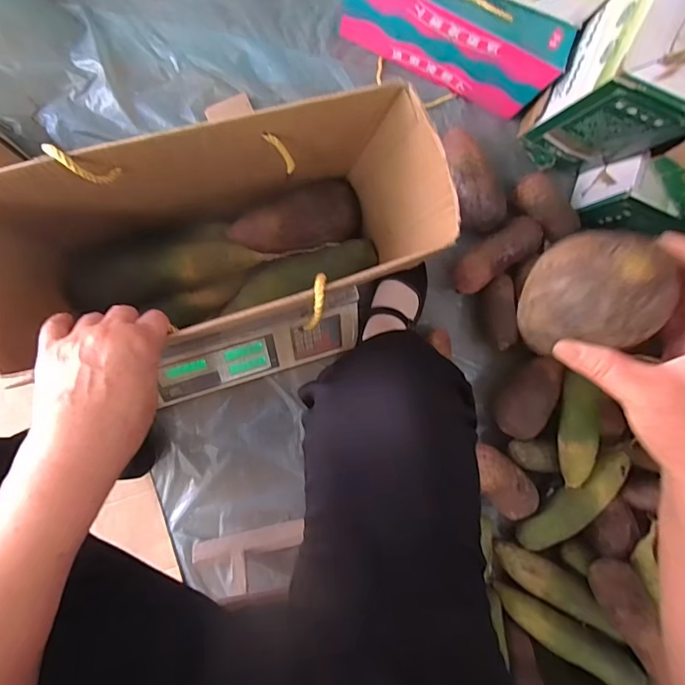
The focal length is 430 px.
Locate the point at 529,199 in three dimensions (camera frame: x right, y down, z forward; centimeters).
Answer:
(30.6, -23.7, 72.1)

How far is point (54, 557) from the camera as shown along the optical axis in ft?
0.739

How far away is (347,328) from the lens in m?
0.664

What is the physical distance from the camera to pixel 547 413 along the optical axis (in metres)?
0.722

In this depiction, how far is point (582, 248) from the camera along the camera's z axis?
0.845 ft

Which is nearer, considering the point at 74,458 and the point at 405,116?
the point at 74,458

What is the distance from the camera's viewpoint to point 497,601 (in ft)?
2.424

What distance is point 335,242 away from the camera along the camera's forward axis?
0.527m

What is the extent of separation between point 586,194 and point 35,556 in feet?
2.853

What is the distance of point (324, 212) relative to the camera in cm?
49.7

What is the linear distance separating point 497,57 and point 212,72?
17.30 inches

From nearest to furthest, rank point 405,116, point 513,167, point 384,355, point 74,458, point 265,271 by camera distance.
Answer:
point 74,458 < point 384,355 < point 405,116 < point 265,271 < point 513,167

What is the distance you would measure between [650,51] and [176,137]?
1.802ft

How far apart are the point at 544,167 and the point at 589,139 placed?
0.413ft

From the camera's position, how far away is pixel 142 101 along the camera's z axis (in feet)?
2.072

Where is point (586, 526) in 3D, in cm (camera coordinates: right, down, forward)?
(38.2, 28.8, 72.2)

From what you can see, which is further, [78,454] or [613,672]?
[613,672]

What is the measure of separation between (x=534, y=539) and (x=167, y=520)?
0.581 m

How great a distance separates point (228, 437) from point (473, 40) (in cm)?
70.2

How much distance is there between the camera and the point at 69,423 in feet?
0.777

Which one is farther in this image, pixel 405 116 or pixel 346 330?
pixel 346 330

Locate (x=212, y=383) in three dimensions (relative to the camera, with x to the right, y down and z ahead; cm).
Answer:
(-19.9, 6.1, 64.9)

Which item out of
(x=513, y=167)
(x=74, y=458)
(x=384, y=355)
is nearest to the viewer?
(x=74, y=458)
